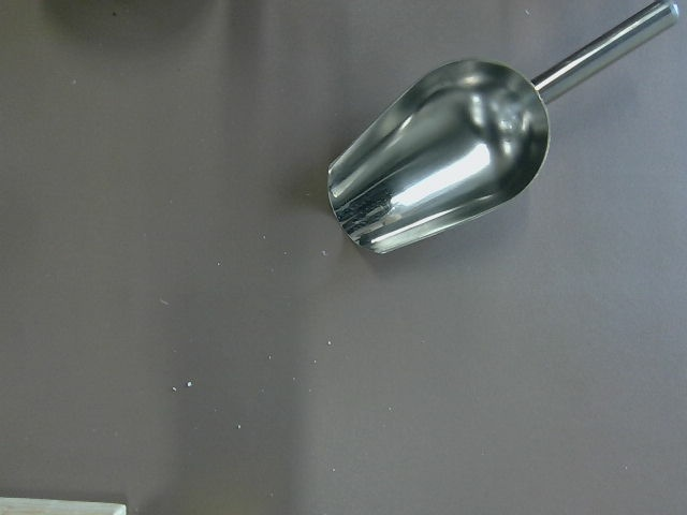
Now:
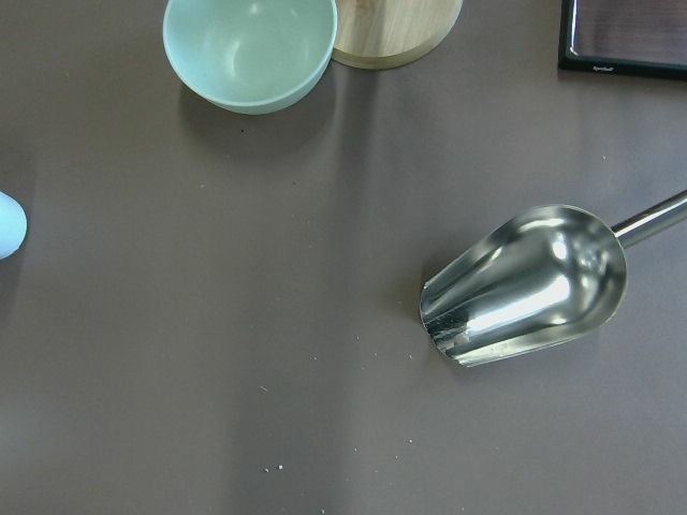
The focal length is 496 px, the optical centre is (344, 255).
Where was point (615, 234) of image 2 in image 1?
[536, 87]
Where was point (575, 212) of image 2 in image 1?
[491, 67]
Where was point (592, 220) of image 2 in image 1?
[510, 74]
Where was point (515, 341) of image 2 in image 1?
[435, 220]
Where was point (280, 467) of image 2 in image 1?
[189, 384]
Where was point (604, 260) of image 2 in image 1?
[526, 120]
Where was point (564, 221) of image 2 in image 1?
[479, 79]
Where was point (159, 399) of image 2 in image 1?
[48, 324]
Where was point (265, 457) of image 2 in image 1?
[172, 375]
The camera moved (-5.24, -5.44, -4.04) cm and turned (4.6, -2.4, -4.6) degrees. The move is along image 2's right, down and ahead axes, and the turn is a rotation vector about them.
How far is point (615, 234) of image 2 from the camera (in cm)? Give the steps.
Same point in image 1: (536, 87)
Lens distortion: small
With the camera's turn undone = (536, 87) rotated by (-4.6, 2.4, 4.6) degrees = (567, 144)
Shift in y = 144 - 234 = -90 px
Pixels from centre = 144 - 255 = -111 px
Depth = (focal length * move down - pixels from centre * move ahead) / shift = (496 * (-5.44) - (-111) * (-4.04)) / (-90) = (-2698.24 - 448.44) / (-90) = -3146.68 / (-90) = 35.0 cm
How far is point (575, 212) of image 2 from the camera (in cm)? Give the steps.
Same point in image 1: (491, 67)
Lens distortion: small
With the camera's turn undone = (491, 67) rotated by (-4.6, 2.4, 4.6) degrees = (523, 122)
Shift in y = 122 - 212 = -90 px
Pixels from centre = 122 - 255 = -133 px
Depth = (focal length * move down - pixels from centre * move ahead) / shift = (496 * (-5.44) - (-133) * (-4.04)) / (-90) = (-2698.24 - 537.32) / (-90) = -3235.56 / (-90) = 36.0 cm
